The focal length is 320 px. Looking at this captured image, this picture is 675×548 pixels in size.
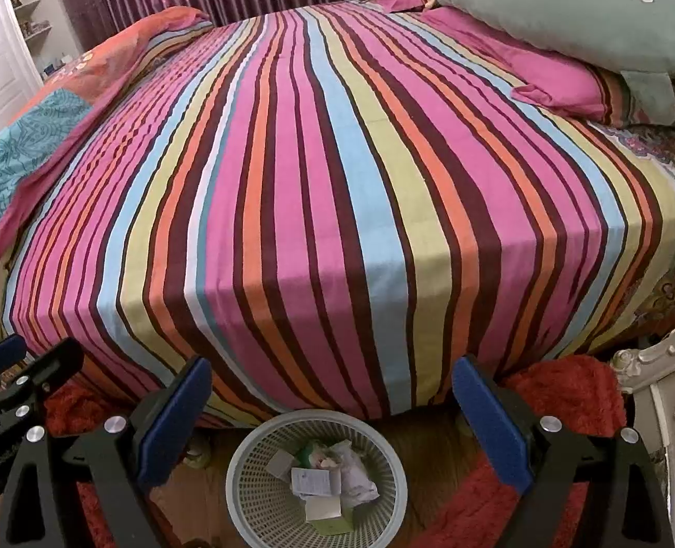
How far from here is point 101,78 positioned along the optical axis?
1.857ft

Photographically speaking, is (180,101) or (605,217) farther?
(180,101)

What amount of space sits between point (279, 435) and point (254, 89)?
561 millimetres

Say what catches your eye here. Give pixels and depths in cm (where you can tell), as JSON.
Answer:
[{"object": "red rug", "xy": [462, 533]}, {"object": "trash", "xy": [328, 485], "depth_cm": 42.4}, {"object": "bed", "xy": [328, 199], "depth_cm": 27.3}, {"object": "mesh waste basket", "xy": [244, 506]}, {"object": "green plush pillow", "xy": [582, 18]}]

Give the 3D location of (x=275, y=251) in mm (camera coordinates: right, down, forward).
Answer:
(-50, -18, 255)

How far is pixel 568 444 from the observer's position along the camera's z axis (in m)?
0.056

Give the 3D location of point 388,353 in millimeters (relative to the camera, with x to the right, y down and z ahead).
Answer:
(51, 79, 307)

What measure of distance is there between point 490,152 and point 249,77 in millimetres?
460

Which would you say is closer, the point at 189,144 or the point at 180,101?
the point at 189,144

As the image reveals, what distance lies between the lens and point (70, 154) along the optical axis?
1.582 ft

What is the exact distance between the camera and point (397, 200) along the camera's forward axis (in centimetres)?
26.4

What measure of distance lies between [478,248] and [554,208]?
97 mm

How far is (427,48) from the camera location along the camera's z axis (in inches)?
20.18

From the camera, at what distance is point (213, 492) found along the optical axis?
21.69 inches

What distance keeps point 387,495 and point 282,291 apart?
382 millimetres

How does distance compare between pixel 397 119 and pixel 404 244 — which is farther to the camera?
pixel 397 119

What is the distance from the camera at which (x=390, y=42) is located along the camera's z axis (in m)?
0.551

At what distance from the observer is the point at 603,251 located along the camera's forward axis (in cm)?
23.7
